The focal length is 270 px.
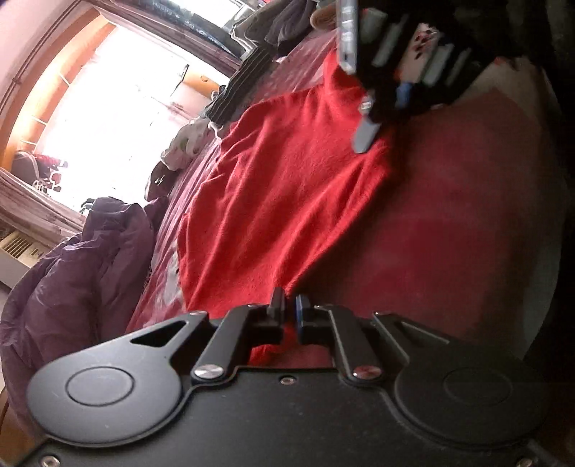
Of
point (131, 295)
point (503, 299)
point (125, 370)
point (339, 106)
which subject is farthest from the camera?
point (131, 295)

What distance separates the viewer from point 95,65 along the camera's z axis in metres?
2.310

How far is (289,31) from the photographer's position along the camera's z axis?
18.97 inches

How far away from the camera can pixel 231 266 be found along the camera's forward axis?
24.8 centimetres

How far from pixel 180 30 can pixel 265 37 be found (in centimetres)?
192.1

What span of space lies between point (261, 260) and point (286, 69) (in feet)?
1.331

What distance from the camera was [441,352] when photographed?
0.209ft

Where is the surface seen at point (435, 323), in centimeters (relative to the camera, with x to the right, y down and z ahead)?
(6.9, 4.3, 10.7)

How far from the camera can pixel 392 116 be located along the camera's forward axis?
158 millimetres

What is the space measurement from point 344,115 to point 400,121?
0.223 feet

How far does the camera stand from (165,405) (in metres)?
0.046

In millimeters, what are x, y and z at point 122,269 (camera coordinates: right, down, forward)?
(-462, 107, 636)

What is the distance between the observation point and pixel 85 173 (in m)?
2.608

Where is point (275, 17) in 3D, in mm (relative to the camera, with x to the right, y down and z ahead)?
(-33, -516, 496)

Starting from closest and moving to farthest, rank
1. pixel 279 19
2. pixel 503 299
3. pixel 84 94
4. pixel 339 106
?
1. pixel 503 299
2. pixel 339 106
3. pixel 279 19
4. pixel 84 94

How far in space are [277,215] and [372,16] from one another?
6.81 inches

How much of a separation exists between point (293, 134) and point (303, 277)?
18.3 centimetres

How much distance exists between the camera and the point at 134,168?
297.3 centimetres

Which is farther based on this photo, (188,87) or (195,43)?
(188,87)

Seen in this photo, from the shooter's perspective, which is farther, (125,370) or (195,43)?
(195,43)

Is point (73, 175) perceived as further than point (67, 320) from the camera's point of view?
Yes

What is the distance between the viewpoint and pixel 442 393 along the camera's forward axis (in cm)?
4.8

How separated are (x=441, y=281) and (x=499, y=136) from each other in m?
0.093
